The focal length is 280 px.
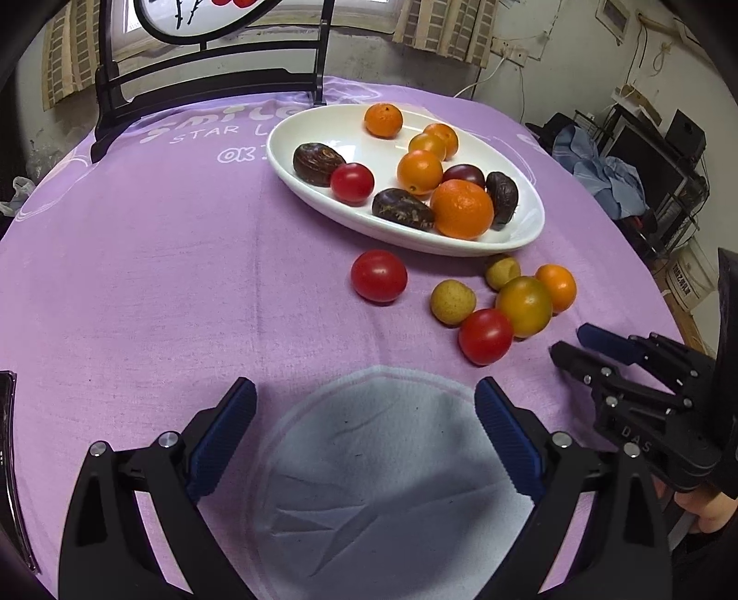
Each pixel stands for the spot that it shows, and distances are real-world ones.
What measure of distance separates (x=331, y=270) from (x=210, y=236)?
8.9 centimetres

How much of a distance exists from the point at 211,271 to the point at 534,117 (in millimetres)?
1452

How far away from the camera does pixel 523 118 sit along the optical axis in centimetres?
94.3

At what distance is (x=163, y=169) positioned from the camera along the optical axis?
206 mm

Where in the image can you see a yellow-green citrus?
[525, 305]

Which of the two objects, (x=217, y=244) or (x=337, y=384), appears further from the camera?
(x=217, y=244)

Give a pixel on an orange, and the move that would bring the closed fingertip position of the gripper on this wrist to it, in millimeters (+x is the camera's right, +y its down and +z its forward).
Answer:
(557, 286), offset (137, -47, 37)

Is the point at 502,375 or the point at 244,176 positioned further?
the point at 244,176

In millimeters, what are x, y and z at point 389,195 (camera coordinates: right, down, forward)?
(16, -70, 173)

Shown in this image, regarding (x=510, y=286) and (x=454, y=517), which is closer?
(x=454, y=517)

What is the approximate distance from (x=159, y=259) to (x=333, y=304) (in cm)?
12.3

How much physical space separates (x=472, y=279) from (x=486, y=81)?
3.763 ft

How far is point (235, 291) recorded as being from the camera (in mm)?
149

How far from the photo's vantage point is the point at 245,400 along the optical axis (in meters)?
0.101

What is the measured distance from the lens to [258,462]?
0.343ft

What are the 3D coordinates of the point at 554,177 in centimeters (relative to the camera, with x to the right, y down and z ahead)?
(28.8, -19.3, 33.0)

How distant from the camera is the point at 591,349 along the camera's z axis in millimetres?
164

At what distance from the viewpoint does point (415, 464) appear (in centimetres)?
11.5

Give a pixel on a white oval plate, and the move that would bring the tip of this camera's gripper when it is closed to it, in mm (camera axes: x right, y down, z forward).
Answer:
[350, 138], offset (-15, -213, 138)

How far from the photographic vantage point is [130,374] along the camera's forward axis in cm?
10.9
